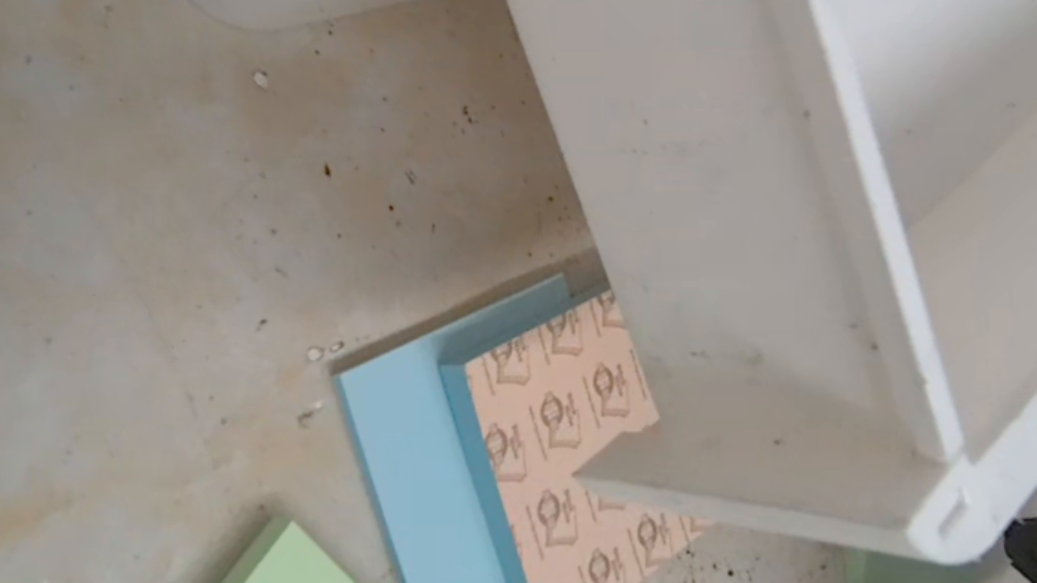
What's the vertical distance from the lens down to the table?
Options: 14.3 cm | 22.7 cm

22.7 cm

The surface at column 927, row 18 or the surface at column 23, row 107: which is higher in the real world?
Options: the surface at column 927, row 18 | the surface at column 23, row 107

the surface at column 927, row 18

